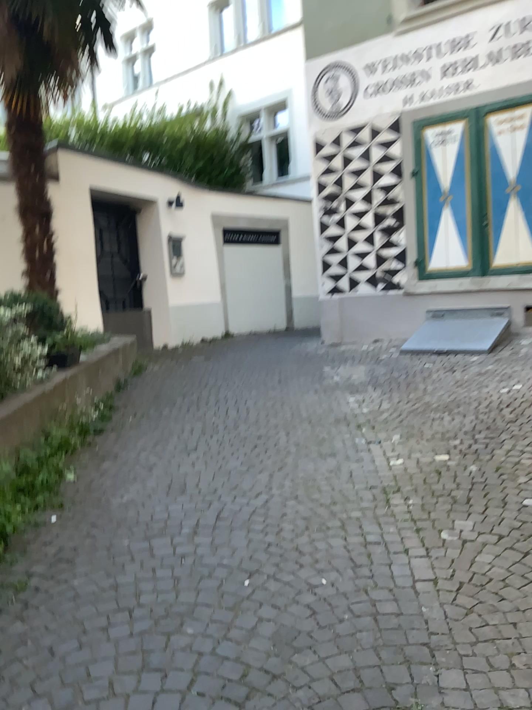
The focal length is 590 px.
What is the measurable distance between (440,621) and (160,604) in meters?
0.97

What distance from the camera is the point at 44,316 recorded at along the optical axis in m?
4.33

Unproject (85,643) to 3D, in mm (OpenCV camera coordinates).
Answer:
(-581, 961, 1922)

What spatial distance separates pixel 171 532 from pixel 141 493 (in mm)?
484

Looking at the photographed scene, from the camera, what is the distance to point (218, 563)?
239cm

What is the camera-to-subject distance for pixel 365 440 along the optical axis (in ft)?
12.8

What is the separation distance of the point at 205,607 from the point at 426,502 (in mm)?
1298

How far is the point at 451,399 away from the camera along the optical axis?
463 centimetres

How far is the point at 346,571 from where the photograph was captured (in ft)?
7.63

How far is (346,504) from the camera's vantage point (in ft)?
9.61

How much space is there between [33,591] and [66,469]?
3.78 feet

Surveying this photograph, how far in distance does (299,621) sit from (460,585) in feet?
2.08

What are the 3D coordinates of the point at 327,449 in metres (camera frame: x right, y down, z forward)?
(0.40, 0.65, 3.78)

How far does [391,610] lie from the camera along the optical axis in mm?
2066

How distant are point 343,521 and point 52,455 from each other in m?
1.65

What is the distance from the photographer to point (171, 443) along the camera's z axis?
3.88 m

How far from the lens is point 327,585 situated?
2.23 m

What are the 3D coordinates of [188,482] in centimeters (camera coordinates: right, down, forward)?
(-41, 73, 320)
